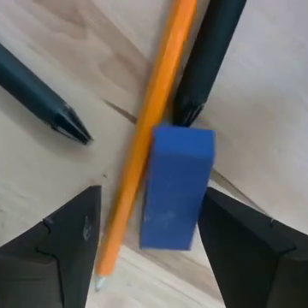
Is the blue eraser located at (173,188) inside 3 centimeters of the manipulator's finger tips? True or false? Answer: True
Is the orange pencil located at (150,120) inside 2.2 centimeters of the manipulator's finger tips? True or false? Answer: False
